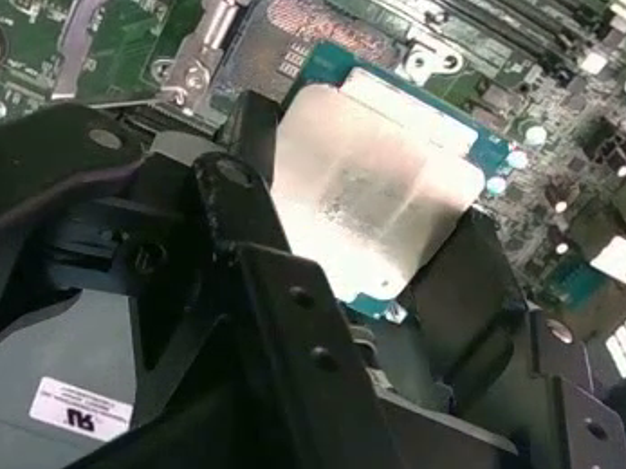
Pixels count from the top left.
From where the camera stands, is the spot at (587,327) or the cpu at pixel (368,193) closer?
cpu at pixel (368,193)

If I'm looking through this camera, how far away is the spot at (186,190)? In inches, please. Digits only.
4.4

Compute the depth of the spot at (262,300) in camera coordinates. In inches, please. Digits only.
3.2

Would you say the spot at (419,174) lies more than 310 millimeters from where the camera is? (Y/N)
N

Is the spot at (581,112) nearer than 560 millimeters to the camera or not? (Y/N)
Y

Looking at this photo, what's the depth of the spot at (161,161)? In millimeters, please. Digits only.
117

